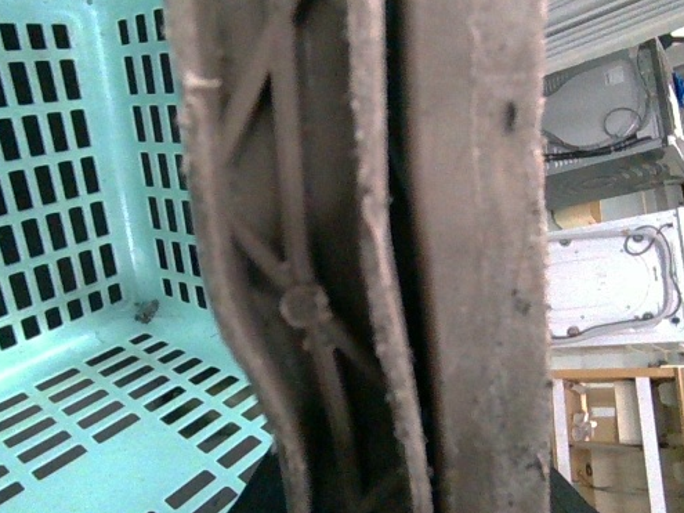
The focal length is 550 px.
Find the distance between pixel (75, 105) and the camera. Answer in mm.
Roughly 302 mm.

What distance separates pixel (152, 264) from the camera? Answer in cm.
Estimated at 34 cm.

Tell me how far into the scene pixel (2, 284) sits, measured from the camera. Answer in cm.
29 cm, roughly.

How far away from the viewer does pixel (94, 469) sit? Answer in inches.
Approximately 10 in.

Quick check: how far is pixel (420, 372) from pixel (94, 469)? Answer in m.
About 0.25 m.

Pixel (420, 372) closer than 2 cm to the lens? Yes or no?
No

